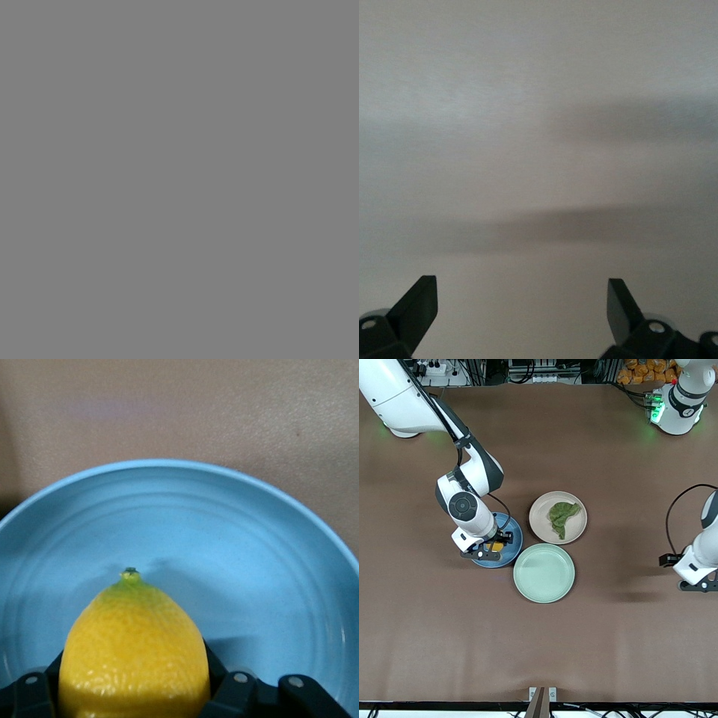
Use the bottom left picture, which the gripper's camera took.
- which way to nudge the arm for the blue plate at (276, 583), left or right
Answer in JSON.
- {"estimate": "right"}
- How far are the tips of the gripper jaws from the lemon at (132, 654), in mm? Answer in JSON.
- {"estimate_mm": 71}
